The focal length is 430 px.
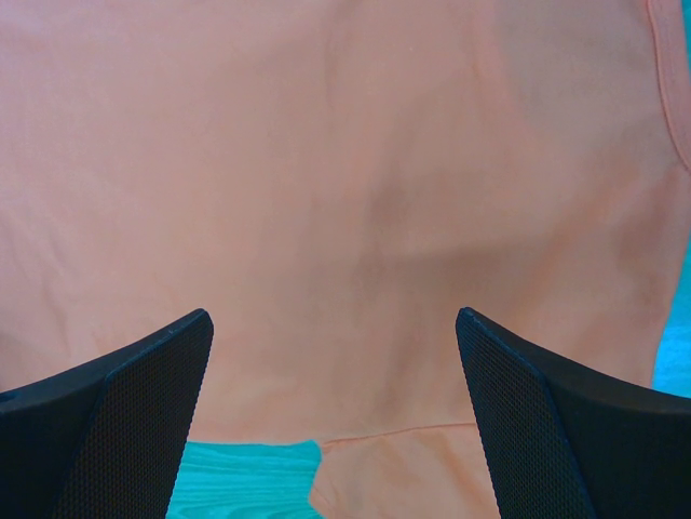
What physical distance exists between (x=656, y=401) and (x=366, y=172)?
0.655 feet

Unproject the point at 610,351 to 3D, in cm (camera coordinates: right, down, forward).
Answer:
(13.9, 4.8, 22.3)

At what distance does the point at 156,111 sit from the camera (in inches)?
11.29

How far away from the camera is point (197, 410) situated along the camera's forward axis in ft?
1.031

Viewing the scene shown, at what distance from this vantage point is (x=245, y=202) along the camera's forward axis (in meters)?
0.276

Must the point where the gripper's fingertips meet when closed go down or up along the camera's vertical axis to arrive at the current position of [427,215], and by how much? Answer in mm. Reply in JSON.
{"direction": "up", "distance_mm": 46}

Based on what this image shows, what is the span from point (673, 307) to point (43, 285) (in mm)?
436

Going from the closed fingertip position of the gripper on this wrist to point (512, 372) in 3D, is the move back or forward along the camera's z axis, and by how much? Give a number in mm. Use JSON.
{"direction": "back", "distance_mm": 50}

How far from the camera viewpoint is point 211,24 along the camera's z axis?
0.868ft

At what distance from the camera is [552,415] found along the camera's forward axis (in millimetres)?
79

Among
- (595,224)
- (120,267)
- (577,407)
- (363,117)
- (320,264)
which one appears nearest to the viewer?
(577,407)

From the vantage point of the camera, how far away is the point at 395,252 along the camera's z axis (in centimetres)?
25.0

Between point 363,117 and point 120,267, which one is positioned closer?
point 363,117

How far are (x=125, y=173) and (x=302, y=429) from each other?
0.722 feet

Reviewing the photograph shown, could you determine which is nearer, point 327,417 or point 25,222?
point 327,417

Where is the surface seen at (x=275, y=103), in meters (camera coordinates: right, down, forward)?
(-0.045, -0.097, 0.259)

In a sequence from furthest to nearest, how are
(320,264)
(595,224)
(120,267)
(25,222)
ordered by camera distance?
1. (25,222)
2. (120,267)
3. (320,264)
4. (595,224)

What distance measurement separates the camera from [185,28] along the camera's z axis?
271 millimetres

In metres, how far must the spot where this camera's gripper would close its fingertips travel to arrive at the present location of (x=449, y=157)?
0.130

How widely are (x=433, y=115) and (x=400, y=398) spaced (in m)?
0.169

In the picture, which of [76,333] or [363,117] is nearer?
[363,117]

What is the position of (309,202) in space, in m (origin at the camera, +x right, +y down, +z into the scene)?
(-0.024, -0.036, 0.262)

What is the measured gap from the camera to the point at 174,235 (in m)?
0.297

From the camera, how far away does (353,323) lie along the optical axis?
0.870ft

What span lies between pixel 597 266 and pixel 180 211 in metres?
0.259

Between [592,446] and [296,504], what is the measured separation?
285 millimetres

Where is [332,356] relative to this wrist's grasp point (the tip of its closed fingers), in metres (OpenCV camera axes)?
(-0.005, 0.041, 0.124)
